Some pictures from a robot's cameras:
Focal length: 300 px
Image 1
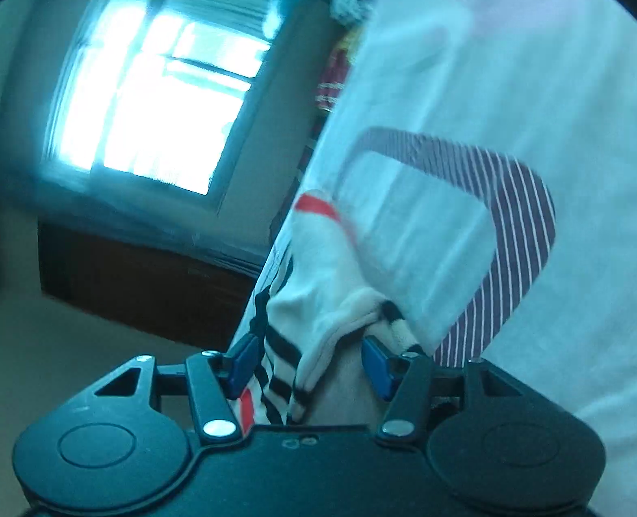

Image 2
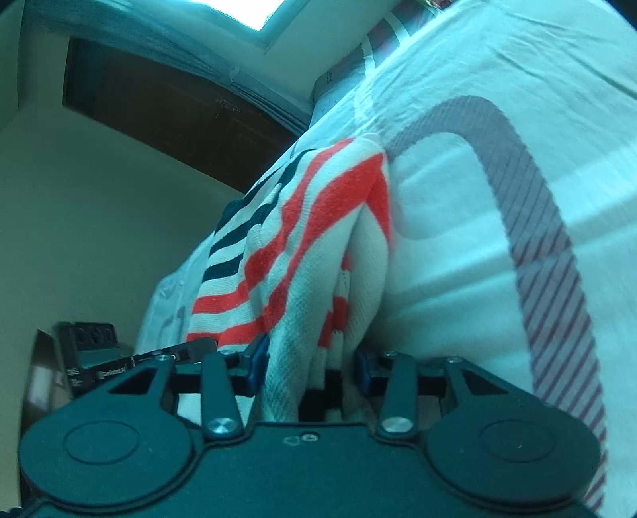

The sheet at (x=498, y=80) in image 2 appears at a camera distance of 0.4 ft.
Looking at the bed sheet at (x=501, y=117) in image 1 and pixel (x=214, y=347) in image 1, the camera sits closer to the bed sheet at (x=501, y=117) in image 1.
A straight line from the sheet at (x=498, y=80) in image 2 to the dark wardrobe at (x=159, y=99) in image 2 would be 7.4 ft long.
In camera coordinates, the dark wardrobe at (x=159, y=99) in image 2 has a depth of 5.4 ft.
